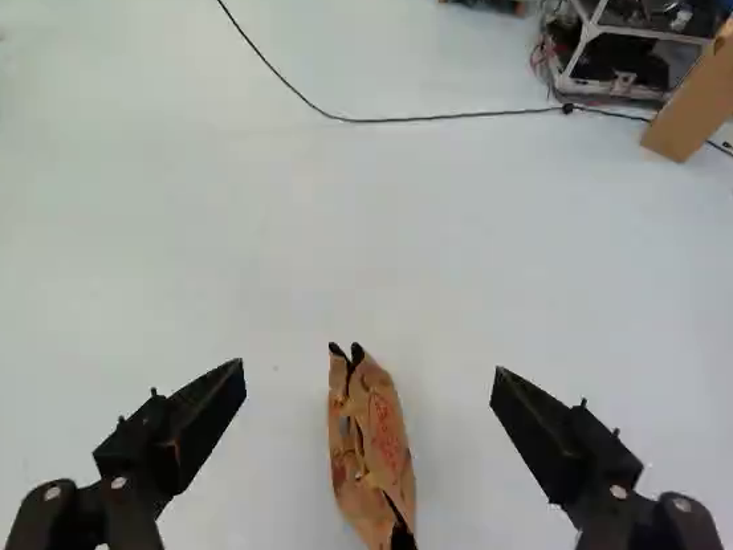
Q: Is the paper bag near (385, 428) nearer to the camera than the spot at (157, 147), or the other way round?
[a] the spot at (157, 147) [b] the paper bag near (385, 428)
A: [b] the paper bag near (385, 428)
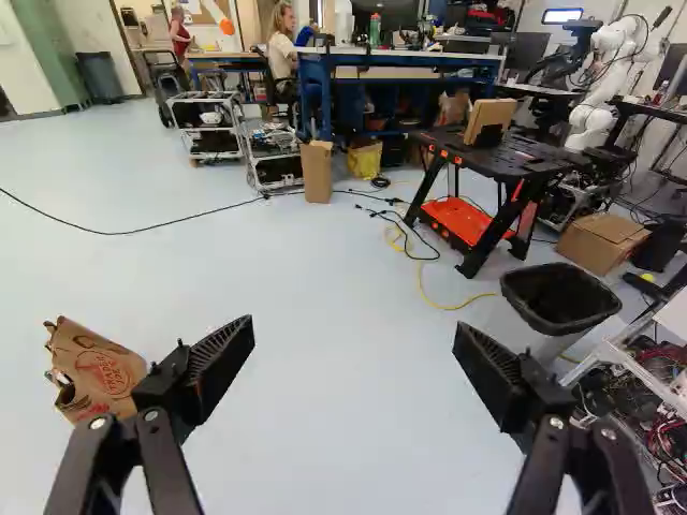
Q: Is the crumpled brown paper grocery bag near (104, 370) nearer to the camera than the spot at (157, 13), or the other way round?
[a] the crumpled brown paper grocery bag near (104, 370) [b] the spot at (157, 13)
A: [a] the crumpled brown paper grocery bag near (104, 370)
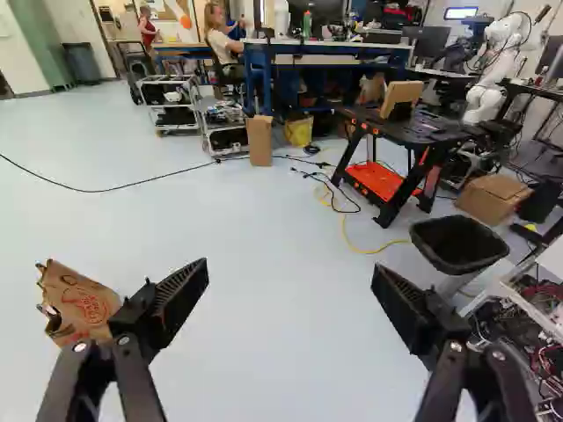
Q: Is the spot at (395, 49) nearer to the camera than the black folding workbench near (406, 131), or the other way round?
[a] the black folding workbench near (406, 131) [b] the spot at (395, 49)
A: [a] the black folding workbench near (406, 131)
